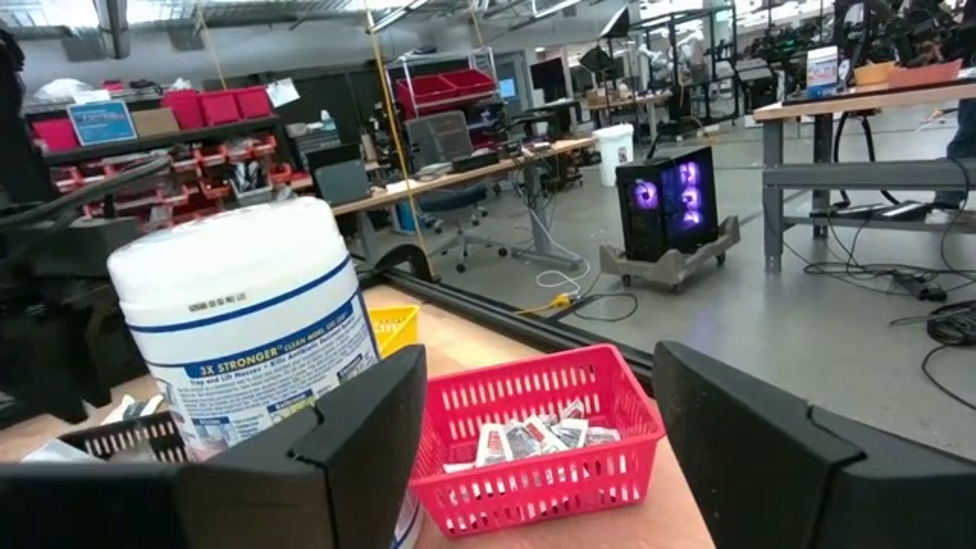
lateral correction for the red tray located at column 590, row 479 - Right 2 in.
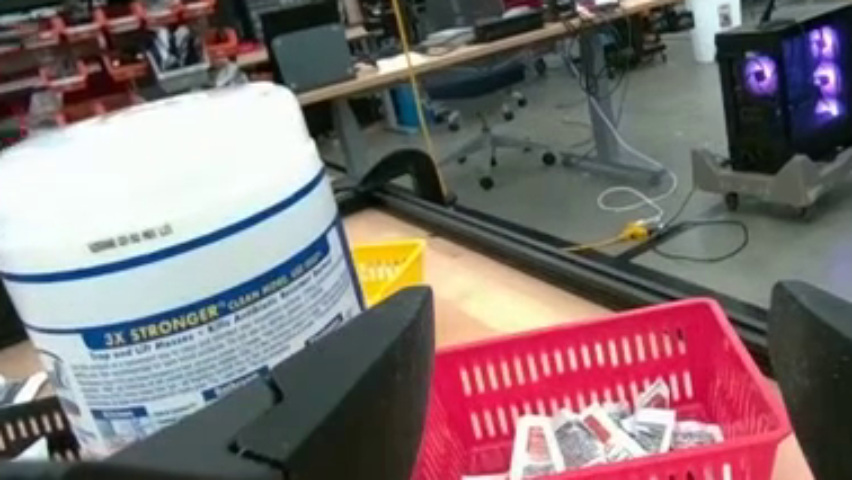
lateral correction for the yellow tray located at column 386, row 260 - Left 4 in.
